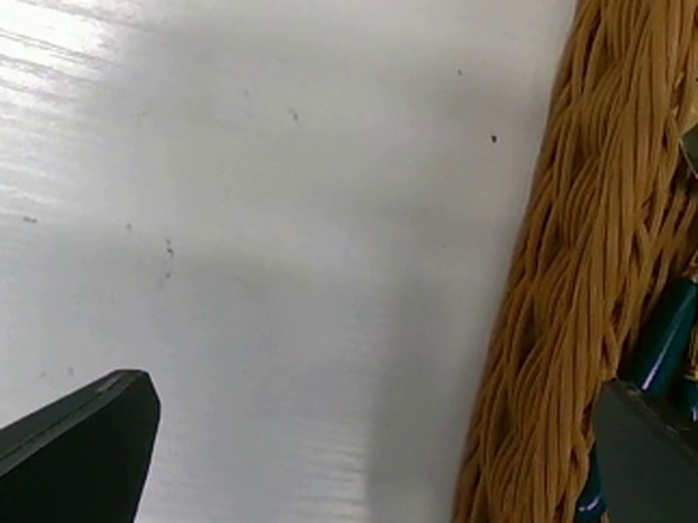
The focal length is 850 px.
In camera coordinates, the spot at <601, 441> has a depth of 142 millimeters.
Along the camera's viewing axis, the spot at <394, 411> is 254 millimeters out.
In this image, the depth of the spot at <513, 336> is roughly 244 millimeters.
The Euclidean distance from the spot at <558, 171> to the spot at <601, 441> measures 111 millimeters.
From the lens, the spot at <70, 104> is about 217 millimeters away.
Along the camera's viewing axis, the spot at <558, 171> is 236 millimeters out.
